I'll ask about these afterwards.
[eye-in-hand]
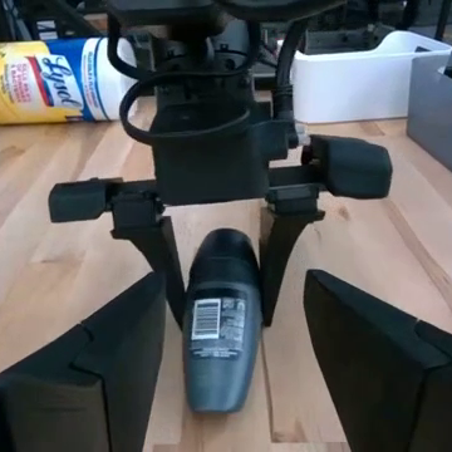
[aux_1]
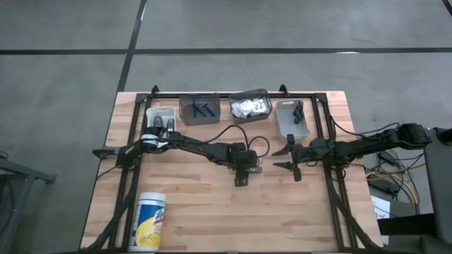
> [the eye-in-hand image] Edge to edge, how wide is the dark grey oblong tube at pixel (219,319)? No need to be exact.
roughly 4cm
